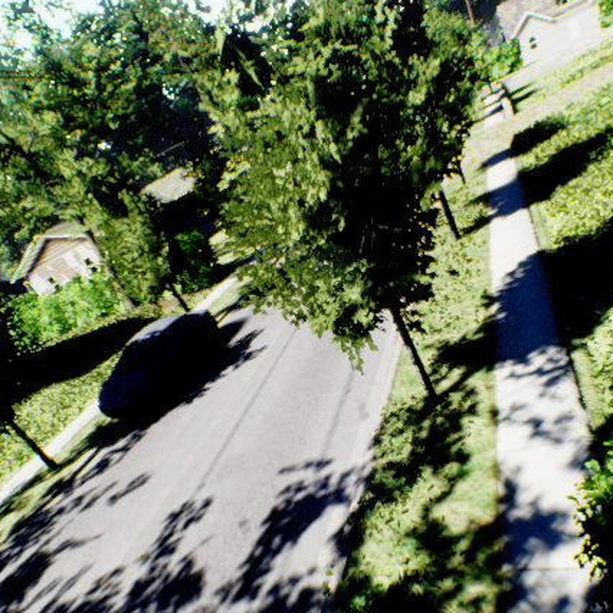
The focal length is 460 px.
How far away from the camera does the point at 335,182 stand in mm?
5341

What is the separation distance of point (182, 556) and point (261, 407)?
3.89 m

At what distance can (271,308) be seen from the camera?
57.3 feet

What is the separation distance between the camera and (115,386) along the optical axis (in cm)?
1400

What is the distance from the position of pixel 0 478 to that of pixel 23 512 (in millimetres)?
4257

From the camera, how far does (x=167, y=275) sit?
1778 centimetres

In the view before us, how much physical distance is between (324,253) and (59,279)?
143 ft

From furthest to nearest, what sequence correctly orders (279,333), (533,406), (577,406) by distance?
(279,333) > (533,406) > (577,406)

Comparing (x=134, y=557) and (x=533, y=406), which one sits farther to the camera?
(x=134, y=557)

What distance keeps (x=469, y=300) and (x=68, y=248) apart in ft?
128

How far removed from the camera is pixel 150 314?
26.2 meters

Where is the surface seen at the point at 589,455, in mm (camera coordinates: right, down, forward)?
(3423, 1798, 5128)

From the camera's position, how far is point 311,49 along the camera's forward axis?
526cm

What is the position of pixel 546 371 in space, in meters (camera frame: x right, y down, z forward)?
(3.76, 1.03, 6.85)

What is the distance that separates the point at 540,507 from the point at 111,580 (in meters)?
6.93

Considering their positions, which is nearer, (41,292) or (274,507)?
(274,507)

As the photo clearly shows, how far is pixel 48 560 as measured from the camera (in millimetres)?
9065

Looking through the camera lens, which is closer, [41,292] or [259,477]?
[259,477]

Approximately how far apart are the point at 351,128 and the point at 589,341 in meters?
4.99

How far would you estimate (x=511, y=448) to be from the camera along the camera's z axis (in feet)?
19.1

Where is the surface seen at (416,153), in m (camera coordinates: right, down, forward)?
(1.23, -1.65, 5.20)

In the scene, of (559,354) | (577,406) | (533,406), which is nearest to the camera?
(577,406)

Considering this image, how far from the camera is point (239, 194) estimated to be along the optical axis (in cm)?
2336
